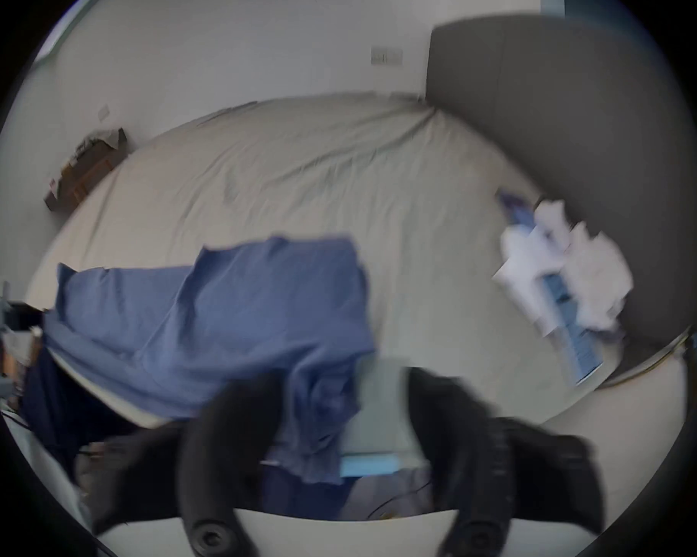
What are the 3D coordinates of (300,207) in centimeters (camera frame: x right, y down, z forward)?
(-7.1, -10.4, 30.5)

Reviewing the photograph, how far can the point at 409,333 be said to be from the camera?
0.659 feet

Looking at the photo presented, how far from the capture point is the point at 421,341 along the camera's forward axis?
196 mm

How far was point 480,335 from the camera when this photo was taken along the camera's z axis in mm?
197

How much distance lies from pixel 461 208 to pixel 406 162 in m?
0.166

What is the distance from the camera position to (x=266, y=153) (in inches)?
17.09

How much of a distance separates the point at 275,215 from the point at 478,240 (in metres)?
0.295

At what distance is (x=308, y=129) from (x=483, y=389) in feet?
2.303

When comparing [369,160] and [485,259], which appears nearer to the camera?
[485,259]

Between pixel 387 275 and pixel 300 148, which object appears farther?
pixel 300 148

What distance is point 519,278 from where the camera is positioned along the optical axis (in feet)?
0.748

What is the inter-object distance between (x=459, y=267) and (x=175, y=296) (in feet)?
1.261

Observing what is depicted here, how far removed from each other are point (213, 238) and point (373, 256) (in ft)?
0.747

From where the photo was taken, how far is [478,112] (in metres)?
0.531

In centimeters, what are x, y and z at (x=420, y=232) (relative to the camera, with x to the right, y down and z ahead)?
(9.6, -6.1, 27.6)

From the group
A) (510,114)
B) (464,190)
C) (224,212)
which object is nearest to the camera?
(224,212)

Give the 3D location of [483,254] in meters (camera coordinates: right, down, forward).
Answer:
(0.184, -0.033, 0.258)

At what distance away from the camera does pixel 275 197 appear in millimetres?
323

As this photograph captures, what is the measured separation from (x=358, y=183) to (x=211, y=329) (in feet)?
1.018

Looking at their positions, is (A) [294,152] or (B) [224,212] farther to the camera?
(A) [294,152]

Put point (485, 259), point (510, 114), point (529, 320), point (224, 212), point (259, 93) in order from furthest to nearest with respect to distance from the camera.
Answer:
point (259, 93) > point (510, 114) > point (224, 212) > point (485, 259) > point (529, 320)

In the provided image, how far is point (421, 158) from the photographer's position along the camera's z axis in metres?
0.412

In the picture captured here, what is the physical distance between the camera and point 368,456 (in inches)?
5.44
